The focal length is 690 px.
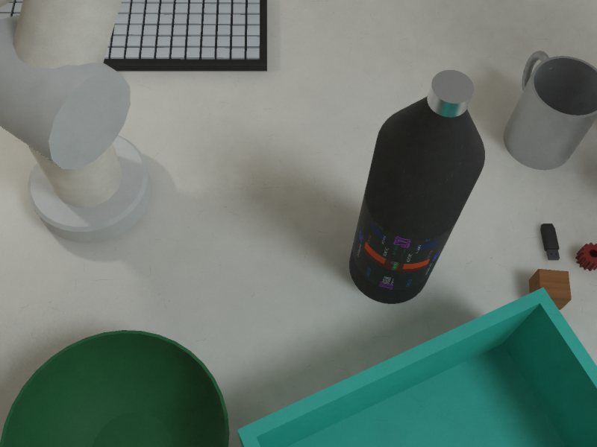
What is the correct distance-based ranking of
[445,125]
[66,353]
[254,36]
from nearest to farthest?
[445,125] < [66,353] < [254,36]

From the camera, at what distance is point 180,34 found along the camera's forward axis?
2.905 feet

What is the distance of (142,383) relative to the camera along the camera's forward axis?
675 millimetres

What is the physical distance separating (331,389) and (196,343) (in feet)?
0.632

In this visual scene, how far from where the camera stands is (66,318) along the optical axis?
72.1 cm

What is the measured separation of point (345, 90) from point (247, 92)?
12.4 centimetres

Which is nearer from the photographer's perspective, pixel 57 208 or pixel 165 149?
pixel 57 208

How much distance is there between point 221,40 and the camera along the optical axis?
2.896 ft

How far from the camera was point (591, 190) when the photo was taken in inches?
32.03

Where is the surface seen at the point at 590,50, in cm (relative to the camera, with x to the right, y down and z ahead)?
(38.9, -23.1, 91.5)

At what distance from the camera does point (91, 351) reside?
0.645 metres

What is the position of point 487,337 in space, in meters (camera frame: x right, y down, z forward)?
(0.177, 0.107, 0.644)

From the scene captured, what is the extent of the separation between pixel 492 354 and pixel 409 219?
0.742 ft

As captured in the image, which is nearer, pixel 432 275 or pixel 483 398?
pixel 483 398

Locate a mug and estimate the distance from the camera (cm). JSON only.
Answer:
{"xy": [544, 126], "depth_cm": 75.9}

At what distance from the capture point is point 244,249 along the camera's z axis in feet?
2.508

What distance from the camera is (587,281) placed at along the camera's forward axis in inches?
29.87

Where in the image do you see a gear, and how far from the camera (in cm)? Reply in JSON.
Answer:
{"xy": [587, 257], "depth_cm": 75.2}

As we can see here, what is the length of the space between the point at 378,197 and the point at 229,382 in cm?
25.6
